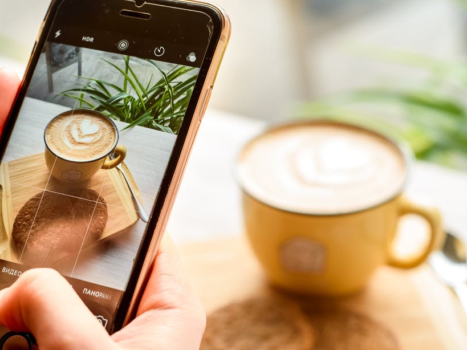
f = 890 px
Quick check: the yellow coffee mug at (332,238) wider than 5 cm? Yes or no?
yes

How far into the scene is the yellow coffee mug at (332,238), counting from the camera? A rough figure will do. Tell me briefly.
Roughly 49 cm.

